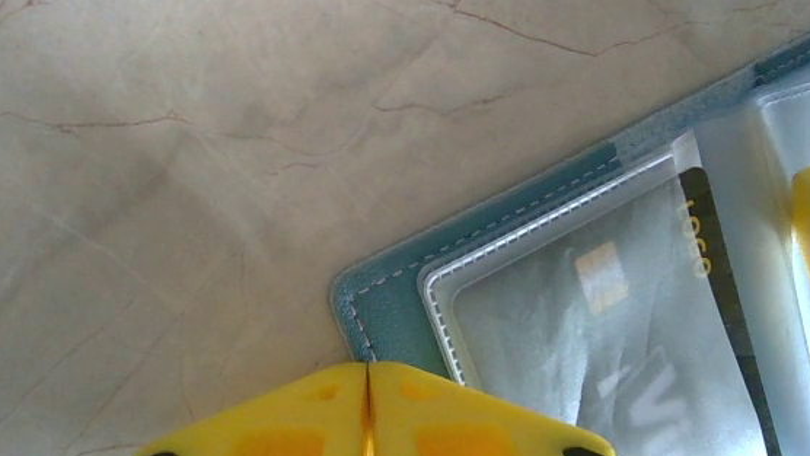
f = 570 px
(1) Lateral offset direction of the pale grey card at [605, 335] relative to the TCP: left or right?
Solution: Right
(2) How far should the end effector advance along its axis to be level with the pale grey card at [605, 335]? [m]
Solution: 0.012 m
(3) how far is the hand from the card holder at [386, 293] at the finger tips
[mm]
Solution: 16 mm
